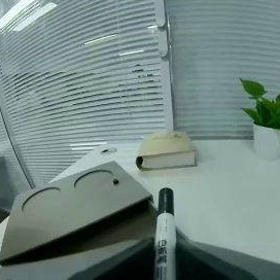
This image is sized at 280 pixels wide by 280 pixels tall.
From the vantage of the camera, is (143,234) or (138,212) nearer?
(143,234)

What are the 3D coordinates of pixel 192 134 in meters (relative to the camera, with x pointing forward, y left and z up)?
(0.590, -0.202, 0.026)

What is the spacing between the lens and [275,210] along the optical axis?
181 mm

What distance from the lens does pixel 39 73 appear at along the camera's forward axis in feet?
2.389

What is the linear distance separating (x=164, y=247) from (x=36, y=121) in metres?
0.968

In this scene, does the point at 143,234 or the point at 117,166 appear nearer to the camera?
the point at 143,234

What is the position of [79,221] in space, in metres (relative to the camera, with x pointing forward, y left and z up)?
(0.194, 0.087, -0.109)

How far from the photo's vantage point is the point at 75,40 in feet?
2.030

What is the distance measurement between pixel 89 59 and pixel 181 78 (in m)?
0.379

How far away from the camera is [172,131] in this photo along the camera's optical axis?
22.68 inches

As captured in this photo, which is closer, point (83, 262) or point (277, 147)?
point (83, 262)

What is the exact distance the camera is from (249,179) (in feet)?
0.909

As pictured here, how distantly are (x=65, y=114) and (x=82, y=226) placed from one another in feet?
2.221

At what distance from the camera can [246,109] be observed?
37.0 centimetres

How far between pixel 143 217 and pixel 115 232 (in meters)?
0.050

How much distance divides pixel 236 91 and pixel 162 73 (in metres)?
0.268

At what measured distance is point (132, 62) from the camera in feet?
1.898

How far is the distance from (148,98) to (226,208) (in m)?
0.483

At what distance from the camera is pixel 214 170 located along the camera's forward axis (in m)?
0.345

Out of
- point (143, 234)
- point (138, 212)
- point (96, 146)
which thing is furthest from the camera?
point (96, 146)

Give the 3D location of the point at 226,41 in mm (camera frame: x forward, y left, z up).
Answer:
(447, -278, 350)

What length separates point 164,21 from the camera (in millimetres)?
476

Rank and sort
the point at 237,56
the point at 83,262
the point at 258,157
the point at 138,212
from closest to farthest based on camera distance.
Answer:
the point at 83,262, the point at 138,212, the point at 258,157, the point at 237,56
